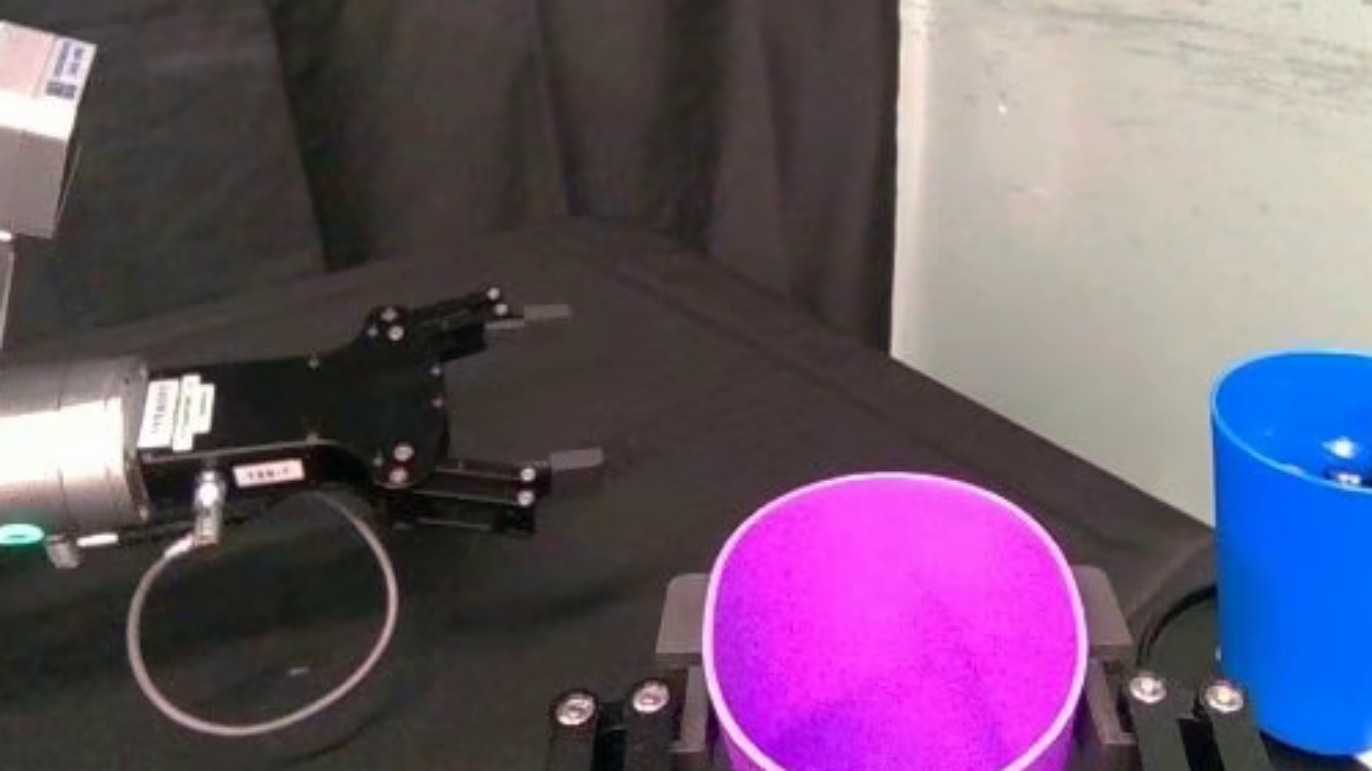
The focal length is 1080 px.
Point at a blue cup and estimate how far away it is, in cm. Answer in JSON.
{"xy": [1343, 577], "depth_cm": 22.6}
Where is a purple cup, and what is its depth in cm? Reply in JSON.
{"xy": [898, 651], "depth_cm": 17.1}
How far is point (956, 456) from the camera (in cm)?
56.1
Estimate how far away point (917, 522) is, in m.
0.164
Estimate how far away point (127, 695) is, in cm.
41.6
